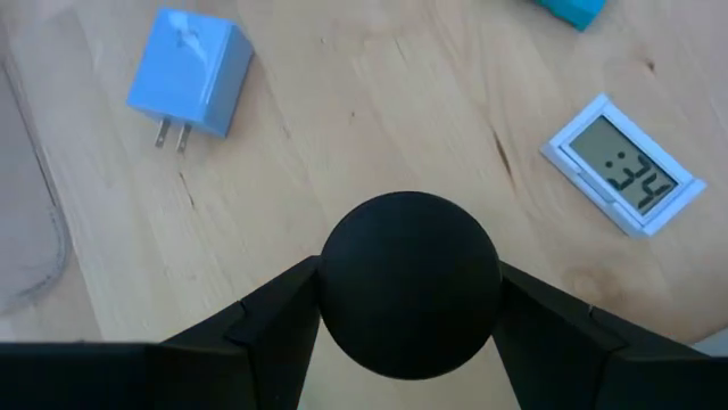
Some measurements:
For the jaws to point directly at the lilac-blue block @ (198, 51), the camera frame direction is up.
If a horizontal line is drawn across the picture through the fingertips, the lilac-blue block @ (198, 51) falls above it.
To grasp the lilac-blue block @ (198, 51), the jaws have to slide left.
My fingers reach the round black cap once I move 0 cm right, 1 cm up and 2 cm back.
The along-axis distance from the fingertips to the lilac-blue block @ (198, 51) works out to 11 cm.
